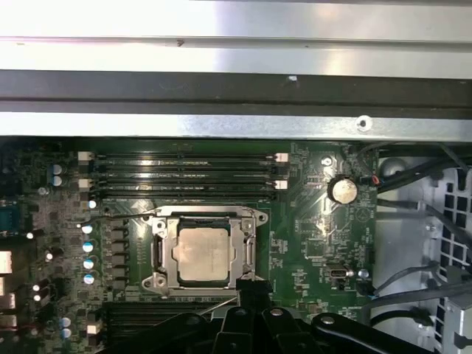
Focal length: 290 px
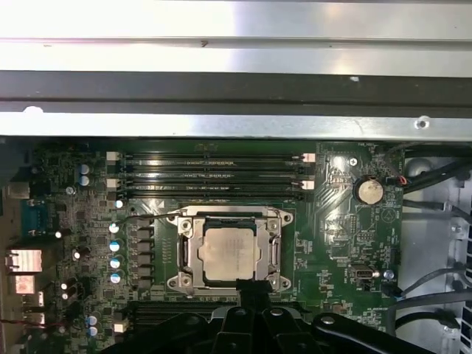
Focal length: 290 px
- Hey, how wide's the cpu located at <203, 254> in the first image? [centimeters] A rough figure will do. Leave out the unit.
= 5
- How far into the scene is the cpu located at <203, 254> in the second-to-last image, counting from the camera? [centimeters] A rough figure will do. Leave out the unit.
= 24
